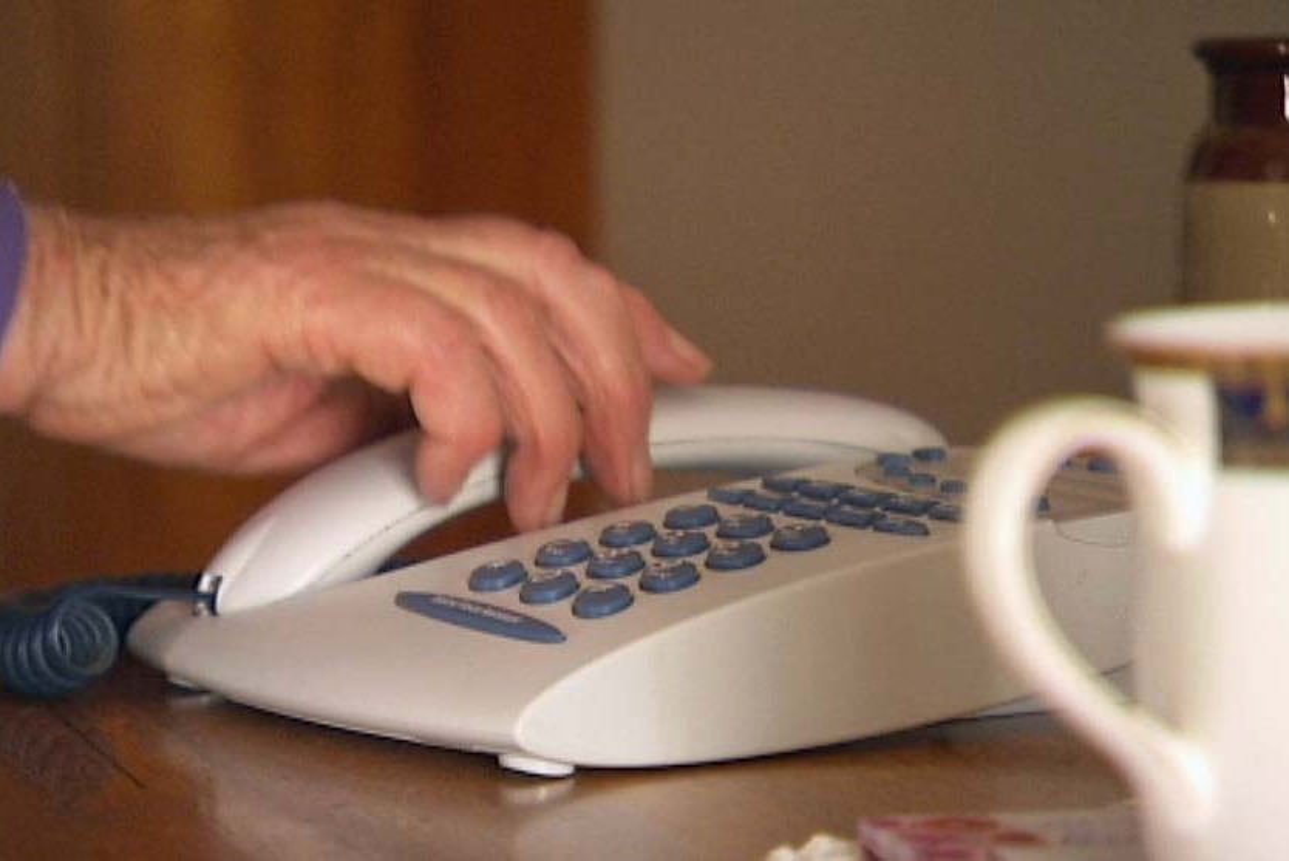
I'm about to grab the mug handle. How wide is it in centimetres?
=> about 3.3 cm
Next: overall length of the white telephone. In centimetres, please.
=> about 21.8 cm
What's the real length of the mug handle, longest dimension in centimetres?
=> about 5.9 cm
